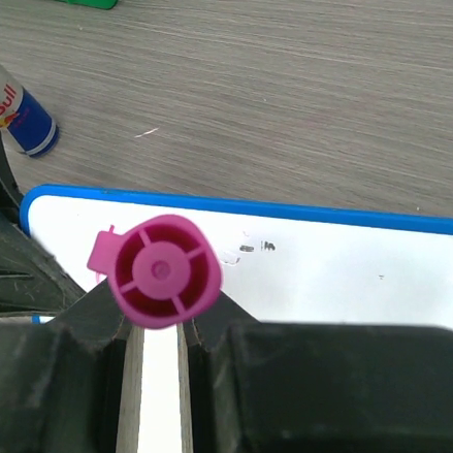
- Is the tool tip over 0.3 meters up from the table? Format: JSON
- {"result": false}
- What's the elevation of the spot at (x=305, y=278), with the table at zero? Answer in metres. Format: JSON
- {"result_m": 0.126}
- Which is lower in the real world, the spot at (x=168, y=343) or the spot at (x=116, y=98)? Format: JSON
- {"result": "spot at (x=116, y=98)"}
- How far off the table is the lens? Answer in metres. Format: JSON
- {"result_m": 0.316}
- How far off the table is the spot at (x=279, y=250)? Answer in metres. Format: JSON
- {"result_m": 0.133}
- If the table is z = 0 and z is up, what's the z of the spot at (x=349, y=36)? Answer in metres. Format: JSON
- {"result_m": 0.000}
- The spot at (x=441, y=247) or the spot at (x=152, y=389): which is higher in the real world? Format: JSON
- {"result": "spot at (x=441, y=247)"}
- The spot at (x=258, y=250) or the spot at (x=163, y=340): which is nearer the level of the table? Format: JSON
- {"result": "spot at (x=163, y=340)"}
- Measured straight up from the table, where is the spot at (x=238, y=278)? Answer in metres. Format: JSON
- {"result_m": 0.123}
